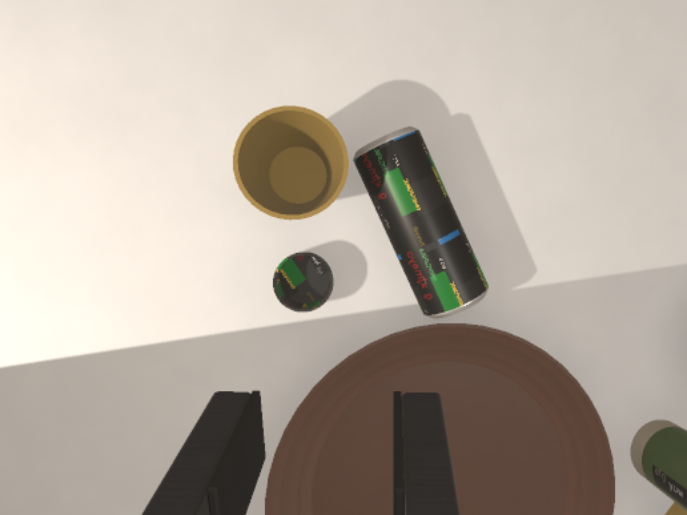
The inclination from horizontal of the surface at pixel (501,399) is 0°.
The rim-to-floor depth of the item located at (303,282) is 23 mm.
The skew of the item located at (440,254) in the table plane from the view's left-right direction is 65°.
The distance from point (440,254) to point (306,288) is 108 mm.
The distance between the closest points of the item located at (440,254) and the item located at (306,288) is 48 mm.
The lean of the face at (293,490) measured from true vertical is 65°.
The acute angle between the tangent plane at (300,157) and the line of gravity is 90°.
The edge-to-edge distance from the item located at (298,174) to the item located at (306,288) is 29 mm.
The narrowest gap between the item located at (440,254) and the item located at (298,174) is 13 mm.
